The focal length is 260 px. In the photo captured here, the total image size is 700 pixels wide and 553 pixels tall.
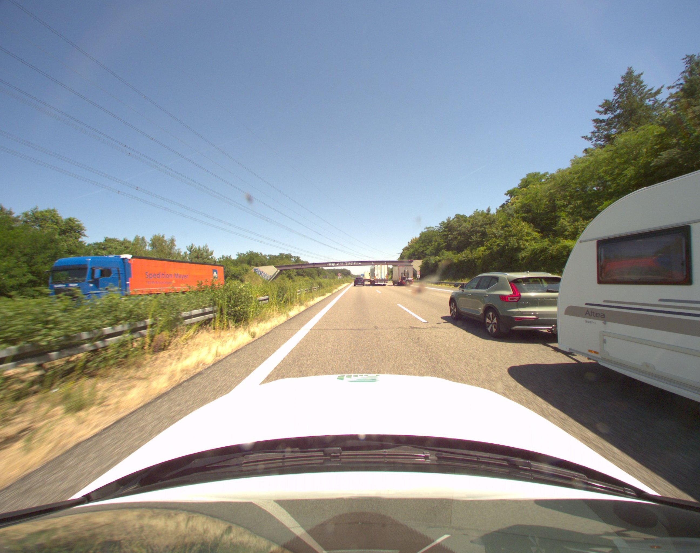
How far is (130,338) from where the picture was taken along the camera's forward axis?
14.3ft

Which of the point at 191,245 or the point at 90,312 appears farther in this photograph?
the point at 191,245

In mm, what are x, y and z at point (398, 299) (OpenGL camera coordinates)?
(2963, -1630, -17779)

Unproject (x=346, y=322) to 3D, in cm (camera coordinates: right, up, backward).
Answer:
(-27, -160, -895)

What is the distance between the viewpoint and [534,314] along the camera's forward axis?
5.07 metres

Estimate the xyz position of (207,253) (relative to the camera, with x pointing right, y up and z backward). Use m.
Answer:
(-27.38, 3.97, -48.43)

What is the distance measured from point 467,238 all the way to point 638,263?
50527mm

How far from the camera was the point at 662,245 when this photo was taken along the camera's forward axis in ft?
8.90

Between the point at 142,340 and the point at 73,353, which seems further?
the point at 142,340

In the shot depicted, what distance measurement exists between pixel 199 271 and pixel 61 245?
11.8 meters

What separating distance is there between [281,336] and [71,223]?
53263mm

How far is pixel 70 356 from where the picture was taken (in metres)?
3.86

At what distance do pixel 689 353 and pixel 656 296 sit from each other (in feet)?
1.93

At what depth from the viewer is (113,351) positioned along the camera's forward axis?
4.10m

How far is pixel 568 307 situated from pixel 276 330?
702 cm

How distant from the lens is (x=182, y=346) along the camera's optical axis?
588 cm

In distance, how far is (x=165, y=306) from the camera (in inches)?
224

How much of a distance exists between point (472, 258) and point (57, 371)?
4434cm

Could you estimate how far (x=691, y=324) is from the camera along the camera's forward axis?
2471mm

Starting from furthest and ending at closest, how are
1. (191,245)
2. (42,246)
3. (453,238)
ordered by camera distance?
1. (453,238)
2. (191,245)
3. (42,246)

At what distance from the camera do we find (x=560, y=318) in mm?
4813

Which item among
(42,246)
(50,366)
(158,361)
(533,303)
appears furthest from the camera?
(42,246)
